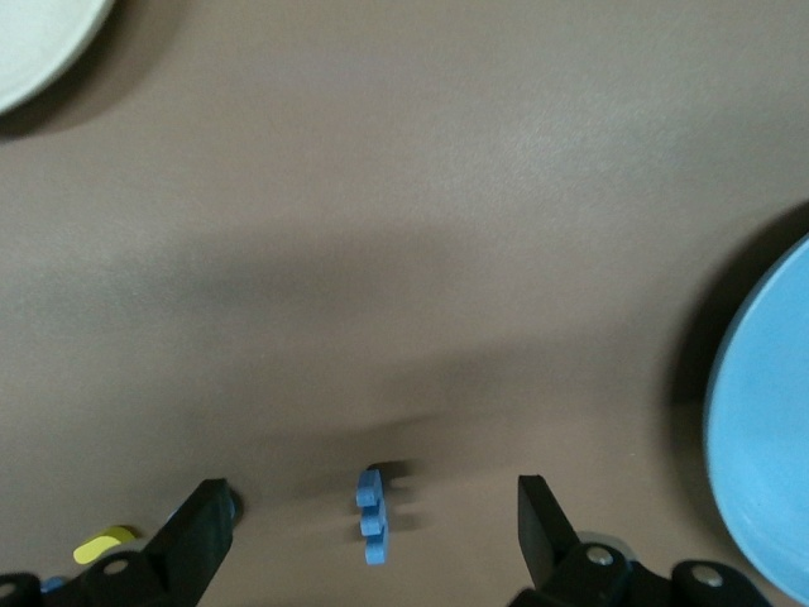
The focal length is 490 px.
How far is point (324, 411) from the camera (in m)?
0.220
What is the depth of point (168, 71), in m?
0.194
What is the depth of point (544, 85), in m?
0.196
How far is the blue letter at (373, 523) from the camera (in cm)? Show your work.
Real size: about 3.9 cm
Edge pixels: (367, 470), (378, 564)
Size in the image = sqrt((378 - 367)^2 + (564 - 470)^2) = 95 px
Distance = focal length * real size / size in the image = 490 * 3.9 / 95 = 20.1 cm
